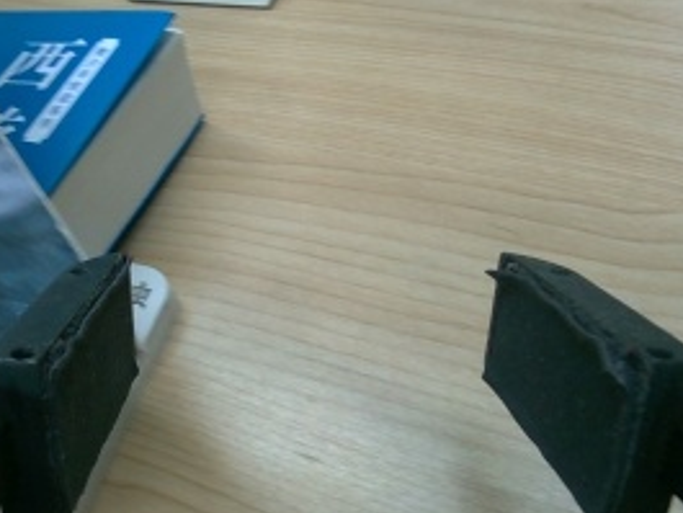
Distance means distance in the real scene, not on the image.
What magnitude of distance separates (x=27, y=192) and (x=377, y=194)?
0.337 feet

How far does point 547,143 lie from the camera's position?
0.608 ft

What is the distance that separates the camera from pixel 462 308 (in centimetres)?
15.5

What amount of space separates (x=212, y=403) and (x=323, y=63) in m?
0.140

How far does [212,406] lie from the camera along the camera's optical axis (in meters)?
0.145

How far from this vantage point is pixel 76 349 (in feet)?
0.193

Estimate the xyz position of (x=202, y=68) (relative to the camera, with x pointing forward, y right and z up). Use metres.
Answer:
(0.227, -0.058, 0.079)

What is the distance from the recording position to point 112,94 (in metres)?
0.151

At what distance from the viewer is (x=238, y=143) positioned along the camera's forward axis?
19.9cm

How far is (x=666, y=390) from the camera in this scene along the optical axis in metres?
0.066

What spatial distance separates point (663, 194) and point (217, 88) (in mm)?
155

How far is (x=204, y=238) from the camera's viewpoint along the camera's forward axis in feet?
0.577

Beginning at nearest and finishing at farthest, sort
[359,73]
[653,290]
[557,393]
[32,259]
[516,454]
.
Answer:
[557,393]
[32,259]
[516,454]
[653,290]
[359,73]

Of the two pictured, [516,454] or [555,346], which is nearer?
[555,346]

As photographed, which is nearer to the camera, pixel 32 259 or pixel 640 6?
pixel 32 259

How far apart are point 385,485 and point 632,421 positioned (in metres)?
0.075

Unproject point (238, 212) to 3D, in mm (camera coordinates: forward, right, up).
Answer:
(180, -34, 14)

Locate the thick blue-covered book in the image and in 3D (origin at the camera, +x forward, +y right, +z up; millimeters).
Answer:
(68, 86), at (155, -80, 50)
